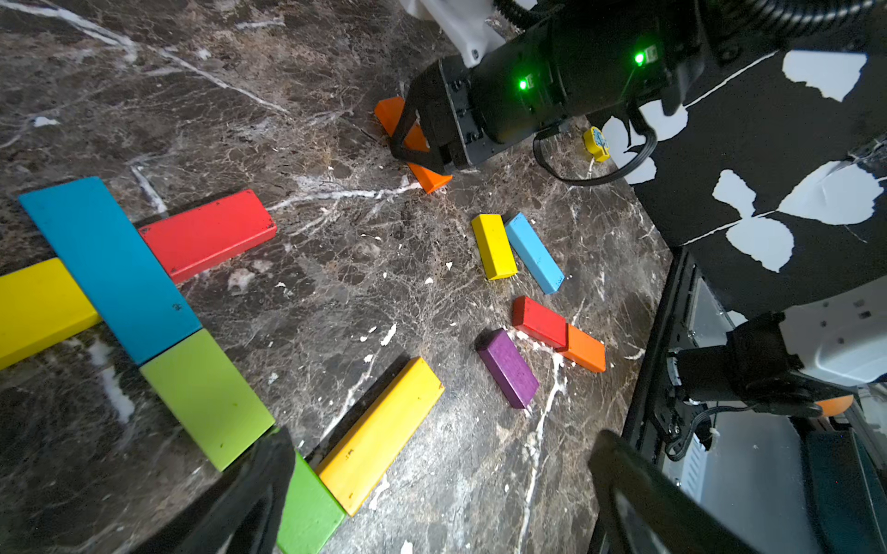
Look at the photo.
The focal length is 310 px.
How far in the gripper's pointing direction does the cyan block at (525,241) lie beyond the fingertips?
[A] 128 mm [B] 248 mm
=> B
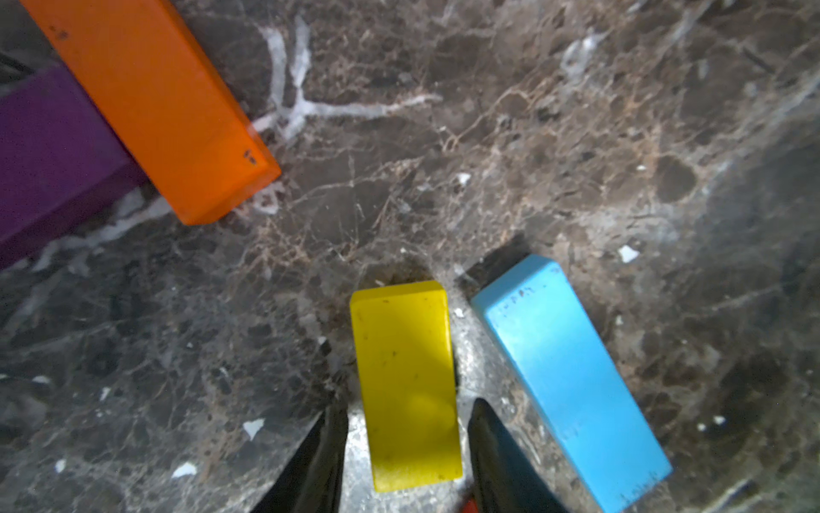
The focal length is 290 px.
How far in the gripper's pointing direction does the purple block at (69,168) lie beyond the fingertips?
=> 16 mm
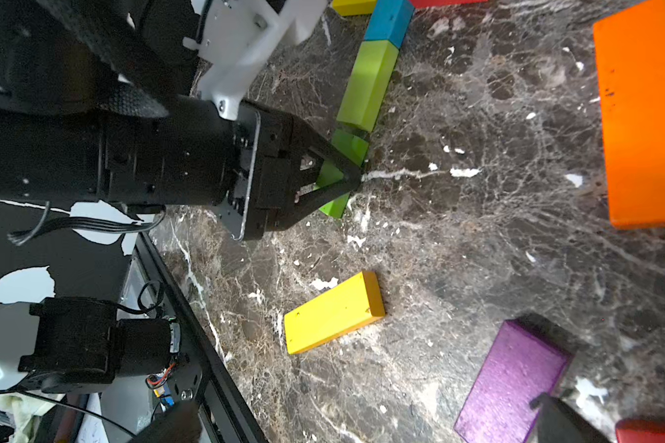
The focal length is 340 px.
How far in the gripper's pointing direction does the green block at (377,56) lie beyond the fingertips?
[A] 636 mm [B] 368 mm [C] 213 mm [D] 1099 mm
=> C
